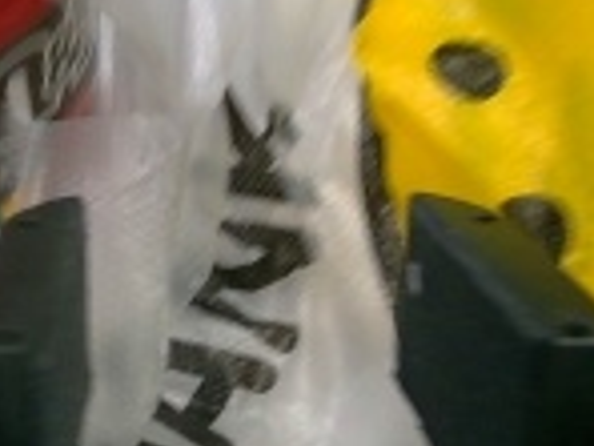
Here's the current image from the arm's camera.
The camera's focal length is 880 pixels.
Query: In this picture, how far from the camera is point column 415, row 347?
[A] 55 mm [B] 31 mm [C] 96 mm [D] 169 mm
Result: C
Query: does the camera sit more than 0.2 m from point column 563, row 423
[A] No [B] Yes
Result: A
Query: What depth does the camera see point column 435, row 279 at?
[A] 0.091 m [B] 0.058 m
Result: A
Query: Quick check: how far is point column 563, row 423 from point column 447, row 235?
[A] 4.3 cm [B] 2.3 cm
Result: B
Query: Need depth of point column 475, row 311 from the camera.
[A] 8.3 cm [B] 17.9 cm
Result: A
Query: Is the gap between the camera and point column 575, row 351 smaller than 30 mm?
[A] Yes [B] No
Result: B
